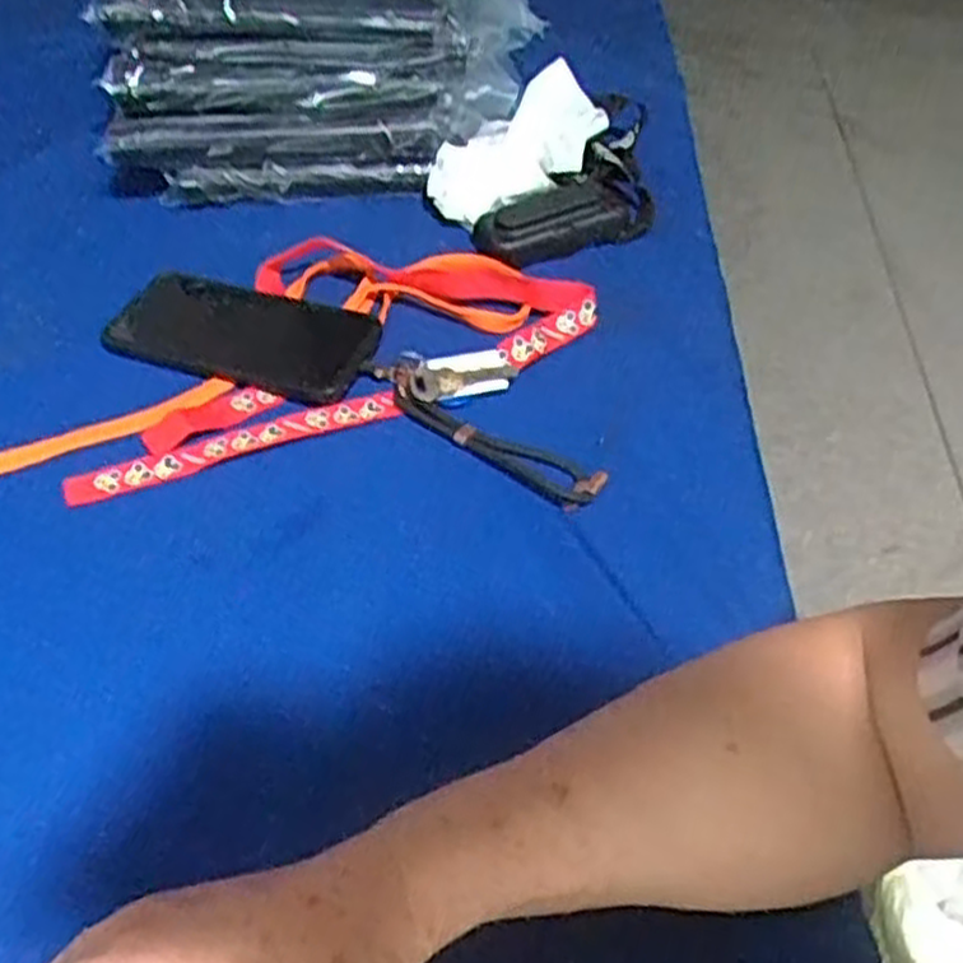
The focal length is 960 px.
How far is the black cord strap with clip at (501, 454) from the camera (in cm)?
56.8
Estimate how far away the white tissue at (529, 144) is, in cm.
70.3
